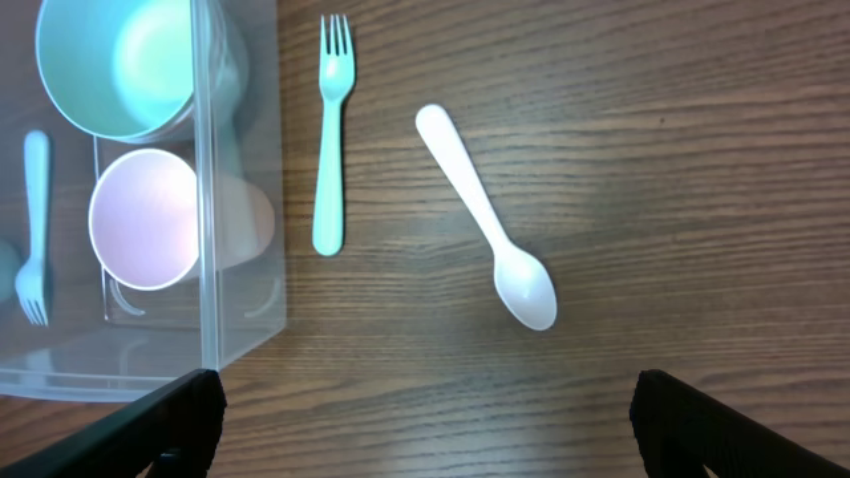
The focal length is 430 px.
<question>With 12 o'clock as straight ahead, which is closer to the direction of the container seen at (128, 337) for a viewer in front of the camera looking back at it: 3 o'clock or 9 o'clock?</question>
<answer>3 o'clock</answer>
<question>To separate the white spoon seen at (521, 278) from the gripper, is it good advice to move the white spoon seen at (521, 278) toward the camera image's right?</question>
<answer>yes</answer>
